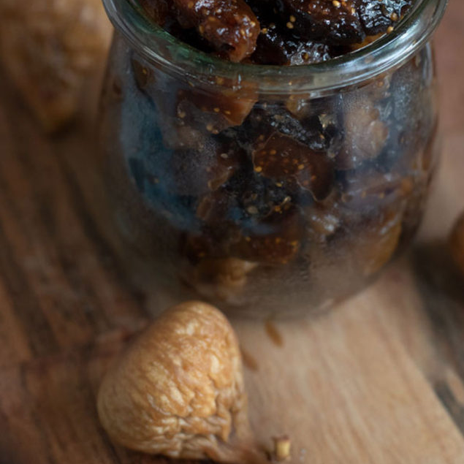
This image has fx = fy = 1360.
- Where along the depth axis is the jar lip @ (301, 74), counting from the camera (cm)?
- I'd estimate 25.8 cm.
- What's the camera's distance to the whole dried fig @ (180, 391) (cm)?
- I'd estimate 27.7 cm.
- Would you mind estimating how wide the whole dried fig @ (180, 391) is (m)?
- It measures about 0.030 m.
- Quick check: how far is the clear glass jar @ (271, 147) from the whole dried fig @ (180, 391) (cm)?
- Around 5.5 cm, point to point.
